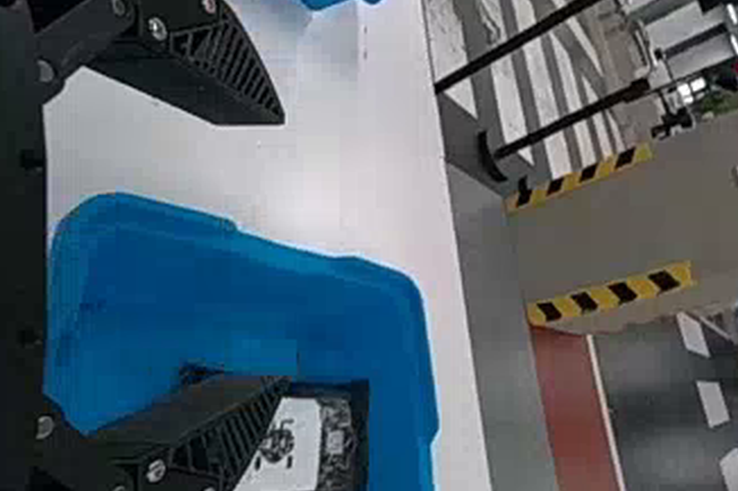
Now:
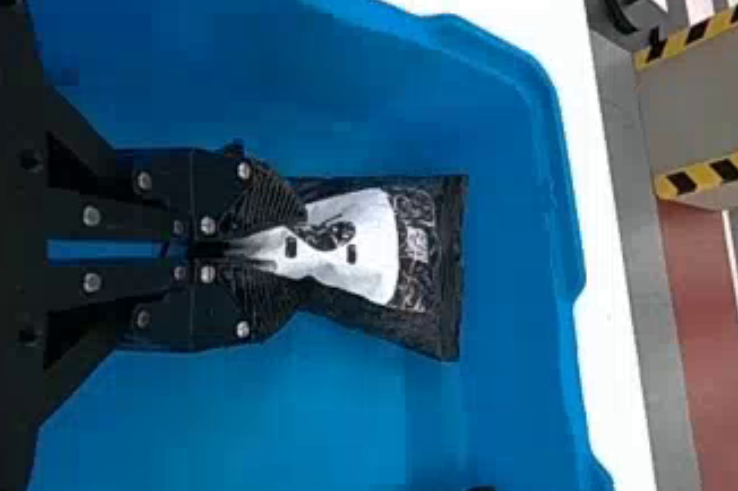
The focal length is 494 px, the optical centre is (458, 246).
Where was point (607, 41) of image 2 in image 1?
[483, 187]
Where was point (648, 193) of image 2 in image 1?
[521, 322]
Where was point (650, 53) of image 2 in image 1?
[519, 199]
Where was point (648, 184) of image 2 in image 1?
[520, 313]
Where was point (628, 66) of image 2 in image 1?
[500, 209]
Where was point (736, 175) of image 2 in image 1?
[593, 306]
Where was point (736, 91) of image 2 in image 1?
[587, 236]
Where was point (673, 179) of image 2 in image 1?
[542, 308]
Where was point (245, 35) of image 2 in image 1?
[218, 276]
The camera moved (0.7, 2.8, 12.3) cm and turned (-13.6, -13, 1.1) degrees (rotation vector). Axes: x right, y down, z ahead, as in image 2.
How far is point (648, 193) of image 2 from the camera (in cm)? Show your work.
Same point in image 1: (521, 322)
Lens distortion: small
Without the rotation = (521, 322) rotated by (13.6, 13, -1.1) degrees = (640, 202)
Parallax in y = 202 - 193 = 9 px, too small to triangulate
Depth: about 219.5 cm
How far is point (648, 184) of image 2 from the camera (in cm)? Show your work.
Same point in image 1: (520, 313)
Lens distortion: small
Without the rotation = (520, 313) rotated by (13.6, 13, -1.1) degrees = (640, 193)
Parallax in y = 193 - 184 = 9 px, too small to triangulate
Depth: about 221.0 cm
